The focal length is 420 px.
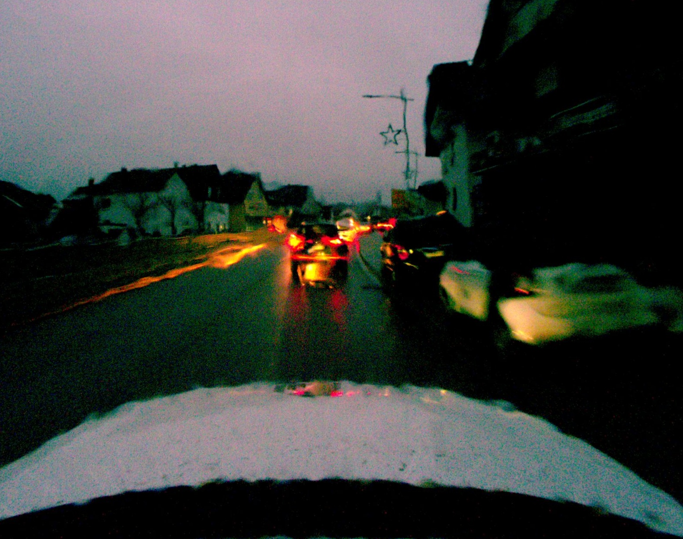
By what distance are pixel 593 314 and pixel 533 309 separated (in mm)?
534

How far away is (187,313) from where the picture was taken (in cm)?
739

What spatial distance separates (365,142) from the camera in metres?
34.7

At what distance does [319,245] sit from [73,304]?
6822mm

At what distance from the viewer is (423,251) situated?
30.4ft

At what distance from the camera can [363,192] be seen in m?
35.5

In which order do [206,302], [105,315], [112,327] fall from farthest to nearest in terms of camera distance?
1. [206,302]
2. [105,315]
3. [112,327]

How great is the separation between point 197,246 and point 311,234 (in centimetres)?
842

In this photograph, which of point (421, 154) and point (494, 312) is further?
point (421, 154)

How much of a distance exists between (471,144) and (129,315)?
1932 centimetres

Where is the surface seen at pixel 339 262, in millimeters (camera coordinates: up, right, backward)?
(229, -93, -12784)

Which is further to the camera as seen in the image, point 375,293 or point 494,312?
point 375,293

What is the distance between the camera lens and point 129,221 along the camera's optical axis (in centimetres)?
5185

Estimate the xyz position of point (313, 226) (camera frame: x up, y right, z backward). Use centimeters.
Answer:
(131, -90, -1281)

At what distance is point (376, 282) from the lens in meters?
11.4

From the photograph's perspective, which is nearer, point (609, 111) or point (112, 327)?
point (112, 327)

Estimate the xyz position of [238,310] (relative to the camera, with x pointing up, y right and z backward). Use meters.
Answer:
(-0.74, -1.92, -7.70)

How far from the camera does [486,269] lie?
16.1ft

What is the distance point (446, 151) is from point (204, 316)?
26190mm

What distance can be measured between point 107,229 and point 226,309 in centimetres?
4816

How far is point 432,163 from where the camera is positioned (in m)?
34.6

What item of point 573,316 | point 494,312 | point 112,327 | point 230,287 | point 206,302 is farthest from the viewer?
point 230,287

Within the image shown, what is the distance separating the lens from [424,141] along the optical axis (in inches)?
1346
